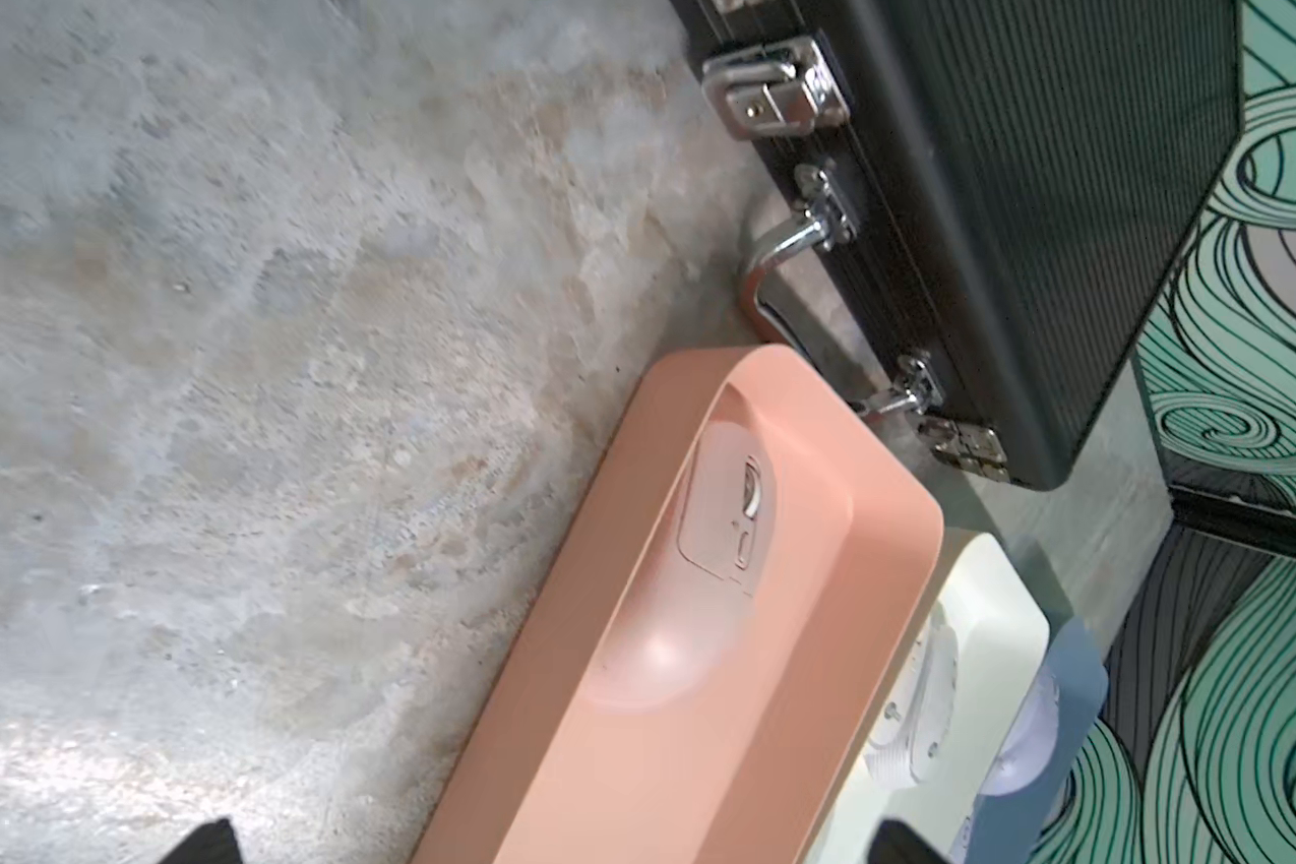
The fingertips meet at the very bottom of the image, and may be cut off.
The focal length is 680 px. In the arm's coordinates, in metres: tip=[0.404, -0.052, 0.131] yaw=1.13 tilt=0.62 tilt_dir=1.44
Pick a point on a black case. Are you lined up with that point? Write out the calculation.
Black case: pixel (961, 101)
Going straight down, the gripper lands at: (306, 541)
Error right in the image ~ 0.180 m
Error up in the image ~ 0.113 m
Image right, in the arm's axes = (cos(yaw), sin(yaw)) = (cos(1.13), sin(1.13)) = (0.427, 0.904)
Image up, in the arm's axes = (-sin(yaw), cos(yaw)) = (-0.904, 0.427)
Move = error right * image right + error up * image up = 0.180 * (0.427, 0.904) + 0.113 * (-0.904, 0.427) = (-0.025, 0.211) m
Target = tip + move = (0.404, -0.052) + (-0.025, 0.211) = (0.379, 0.159) m
Distance to move = sqrt((-0.025)**2 + 0.211**2) = 0.212 m
Lined up (within 0.02 m)? 0.212 >= 0.02, so no
